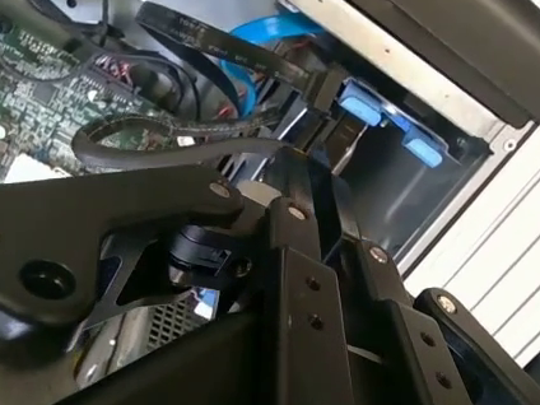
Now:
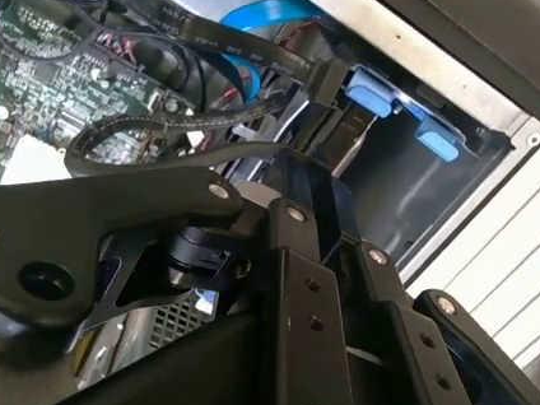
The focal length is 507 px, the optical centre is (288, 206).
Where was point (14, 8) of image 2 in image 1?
[16, 32]
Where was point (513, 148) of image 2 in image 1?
[492, 153]
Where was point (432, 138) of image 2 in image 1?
[418, 145]
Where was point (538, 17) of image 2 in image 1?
[509, 35]
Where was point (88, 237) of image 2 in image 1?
on the gripper
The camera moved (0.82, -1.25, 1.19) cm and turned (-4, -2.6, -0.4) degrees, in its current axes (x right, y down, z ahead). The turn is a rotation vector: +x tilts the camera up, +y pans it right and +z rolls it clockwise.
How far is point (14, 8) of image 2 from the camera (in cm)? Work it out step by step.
Same point in image 1: (16, 32)
Lens distortion: small
With the camera's turn undone = (16, 32) rotated by (4, 2.6, 0.4) degrees = (40, -6)
Shift in x = 40 - 14 = 26 px
Pixels from centre = 40 - 288 = -248 px
Depth = (focal length × move right - pixels from centre × move ahead) / shift = (507 × 0.82 - (-248) × 1.19) / 26 = (415.74 - (-295.12)) / 26 = 710.86 / 26 = 27.3 cm
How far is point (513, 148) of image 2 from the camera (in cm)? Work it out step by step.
Same point in image 1: (492, 153)
Lens distortion: small
With the camera's turn undone = (492, 153) rotated by (4, 2.6, 0.4) degrees = (522, 117)
Shift in y = 117 - 148 = -31 px
Pixels from centre = 117 - 206 = -89 px
Depth = (focal length × move down - pixels from centre × move ahead) / shift = (507 × (-1.25) - (-89) × 1.19) / (-31) = (-633.75 - (-105.91)) / (-31) = -527.84 / (-31) = 17.0 cm
